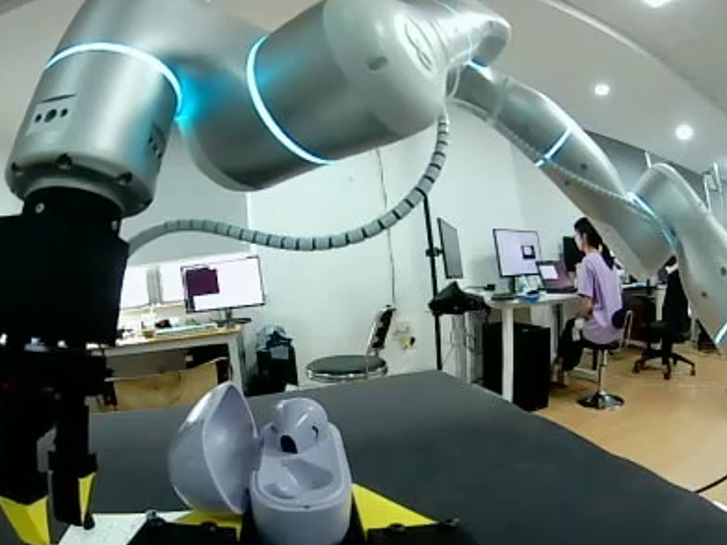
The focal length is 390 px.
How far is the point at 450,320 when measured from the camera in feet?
9.61

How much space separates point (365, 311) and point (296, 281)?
567 millimetres

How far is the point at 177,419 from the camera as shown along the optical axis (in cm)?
49.9

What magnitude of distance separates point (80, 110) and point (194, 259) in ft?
9.25

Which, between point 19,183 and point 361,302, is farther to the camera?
point 361,302

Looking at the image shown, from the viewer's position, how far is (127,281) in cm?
262.0

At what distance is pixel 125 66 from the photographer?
160 millimetres

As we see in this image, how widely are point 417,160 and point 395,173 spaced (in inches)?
9.37

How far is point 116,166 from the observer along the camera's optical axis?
16.0 centimetres

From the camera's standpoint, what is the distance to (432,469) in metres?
0.32

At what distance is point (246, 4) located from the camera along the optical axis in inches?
68.99

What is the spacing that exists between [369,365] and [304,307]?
1310 mm

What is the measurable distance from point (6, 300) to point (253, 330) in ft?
8.98

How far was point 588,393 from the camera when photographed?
7.701 ft

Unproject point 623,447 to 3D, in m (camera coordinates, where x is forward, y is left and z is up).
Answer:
(1.471, -1.322, -0.758)

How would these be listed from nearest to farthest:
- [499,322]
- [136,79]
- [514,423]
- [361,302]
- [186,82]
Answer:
1. [136,79]
2. [186,82]
3. [514,423]
4. [499,322]
5. [361,302]

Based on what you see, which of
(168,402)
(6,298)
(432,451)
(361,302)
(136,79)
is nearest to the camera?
(6,298)

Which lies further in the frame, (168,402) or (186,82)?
(168,402)

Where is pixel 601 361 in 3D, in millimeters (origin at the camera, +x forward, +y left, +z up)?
(2225, -1614, -505)

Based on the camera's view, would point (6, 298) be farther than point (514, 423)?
No

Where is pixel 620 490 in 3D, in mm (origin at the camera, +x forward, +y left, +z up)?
(232, -219, -159)

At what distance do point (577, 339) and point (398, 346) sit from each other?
1.38 m

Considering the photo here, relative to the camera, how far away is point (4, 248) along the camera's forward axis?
13.0 centimetres
